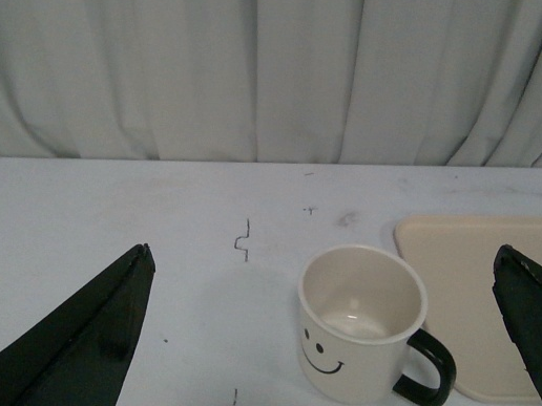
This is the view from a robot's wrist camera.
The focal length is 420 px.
In image space from the wrist cam, does the gripper go up or down toward the mug at (360, 323)?
down
left or right for the mug at (360, 323)
right
How far does the TCP still need to travel forward to reach the level of the mug at (360, 323)? (in cm) A rough figure will do. Digits only.
18
